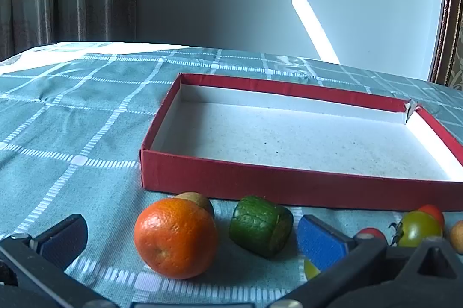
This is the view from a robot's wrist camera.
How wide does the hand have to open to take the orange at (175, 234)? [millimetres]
roughly 42 mm

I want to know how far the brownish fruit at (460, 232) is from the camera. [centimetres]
I'd say 16.6 cm.

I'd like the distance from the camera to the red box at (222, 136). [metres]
Somewhere near 0.307 m.

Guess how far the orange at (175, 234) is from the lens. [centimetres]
14.8 cm.

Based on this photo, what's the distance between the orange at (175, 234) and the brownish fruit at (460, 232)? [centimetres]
Roughly 20.8 cm.

